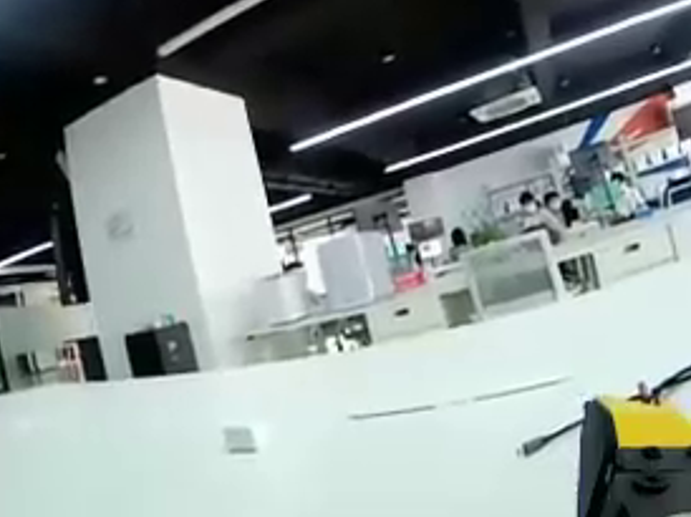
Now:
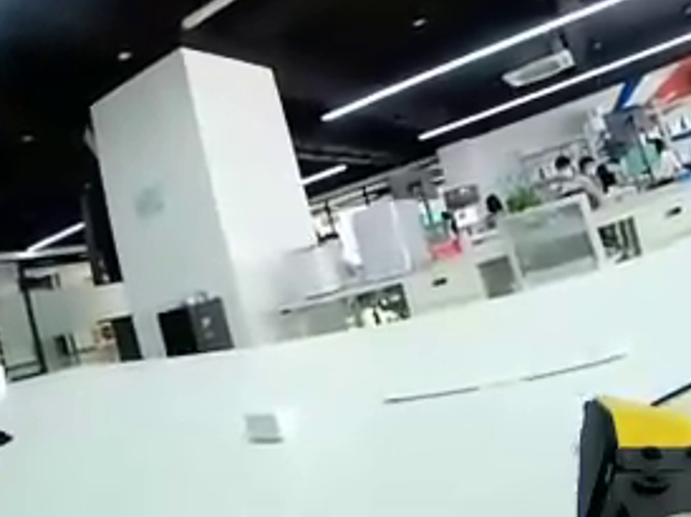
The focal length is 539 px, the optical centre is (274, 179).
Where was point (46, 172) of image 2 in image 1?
[21, 190]
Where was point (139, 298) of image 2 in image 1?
[106, 320]
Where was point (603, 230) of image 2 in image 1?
[564, 265]
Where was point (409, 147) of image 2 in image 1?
[375, 179]
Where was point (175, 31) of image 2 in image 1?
[150, 58]
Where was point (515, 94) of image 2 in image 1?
[482, 129]
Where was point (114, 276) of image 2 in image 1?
[82, 296]
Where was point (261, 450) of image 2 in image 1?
[239, 460]
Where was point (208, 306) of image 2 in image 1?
[174, 330]
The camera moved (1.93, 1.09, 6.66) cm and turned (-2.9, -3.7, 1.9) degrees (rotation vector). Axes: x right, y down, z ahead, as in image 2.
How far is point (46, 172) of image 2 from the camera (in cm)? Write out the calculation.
In image 1: (21, 190)
Lens distortion: too large to triangulate
Depth ≈ 489.7 cm
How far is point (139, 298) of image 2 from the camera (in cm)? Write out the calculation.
In image 1: (106, 320)
Lens distortion: too large to triangulate
Depth ≈ 348.8 cm
